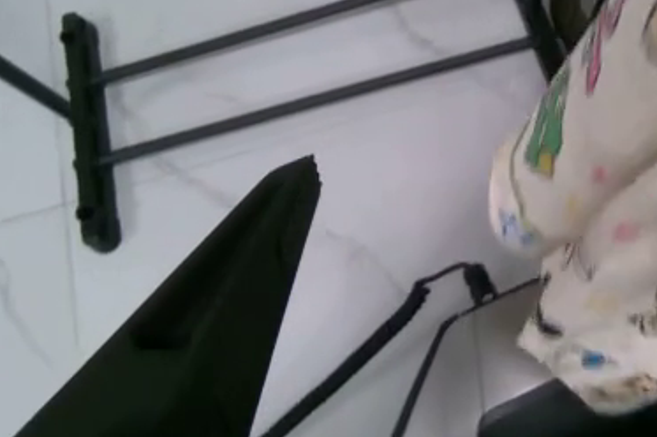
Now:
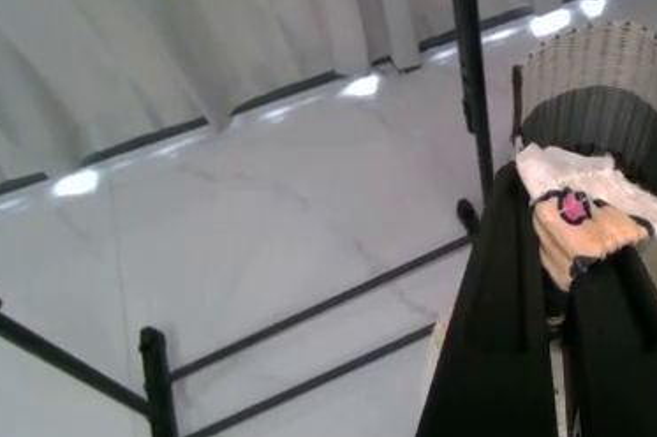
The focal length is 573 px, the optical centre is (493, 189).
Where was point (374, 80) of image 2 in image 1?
out of view
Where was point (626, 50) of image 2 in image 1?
out of view
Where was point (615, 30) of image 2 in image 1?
out of view
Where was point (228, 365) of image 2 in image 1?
[175, 75]
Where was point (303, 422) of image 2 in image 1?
[265, 154]
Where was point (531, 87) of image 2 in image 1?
out of view
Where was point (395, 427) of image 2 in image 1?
[377, 176]
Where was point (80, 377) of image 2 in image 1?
out of view
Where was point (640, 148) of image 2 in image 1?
out of view
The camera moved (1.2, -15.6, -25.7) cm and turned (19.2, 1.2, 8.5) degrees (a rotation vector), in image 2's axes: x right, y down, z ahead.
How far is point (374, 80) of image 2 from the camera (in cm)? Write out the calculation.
In image 1: out of view, so can't triangulate
Depth by eye: about 166.5 cm
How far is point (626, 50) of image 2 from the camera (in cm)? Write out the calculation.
In image 1: out of view, so can't triangulate
Depth by eye: about 111.9 cm
